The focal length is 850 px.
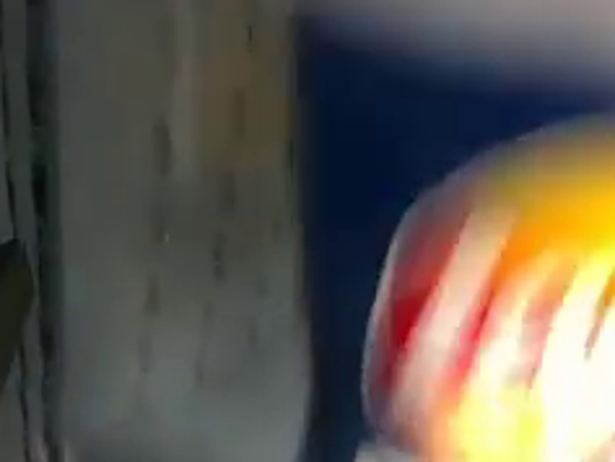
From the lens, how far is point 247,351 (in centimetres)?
28.4

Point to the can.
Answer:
[515,395]

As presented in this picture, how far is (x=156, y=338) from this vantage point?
0.24m

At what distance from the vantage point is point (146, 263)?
0.22 m

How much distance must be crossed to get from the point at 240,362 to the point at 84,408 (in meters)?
0.06

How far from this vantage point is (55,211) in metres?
0.18

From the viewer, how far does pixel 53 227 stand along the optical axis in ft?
0.61

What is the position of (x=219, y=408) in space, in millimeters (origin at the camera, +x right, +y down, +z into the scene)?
(-29, 57, 269)

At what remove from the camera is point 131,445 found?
254 mm

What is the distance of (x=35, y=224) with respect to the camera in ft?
0.59

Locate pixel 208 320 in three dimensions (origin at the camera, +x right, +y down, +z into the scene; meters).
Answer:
(-0.031, 0.028, 0.261)

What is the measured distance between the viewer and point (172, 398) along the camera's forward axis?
26.6cm
